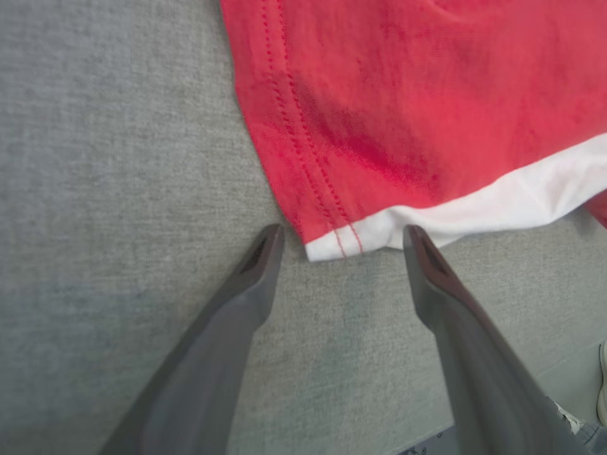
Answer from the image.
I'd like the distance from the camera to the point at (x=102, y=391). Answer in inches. 3.1 inches
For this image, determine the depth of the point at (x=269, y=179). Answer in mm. 94 millimeters
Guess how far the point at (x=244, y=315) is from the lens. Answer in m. 0.080 meters
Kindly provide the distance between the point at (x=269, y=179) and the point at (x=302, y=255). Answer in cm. 2.6 centimeters
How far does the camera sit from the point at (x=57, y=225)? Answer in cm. 7.5 centimeters
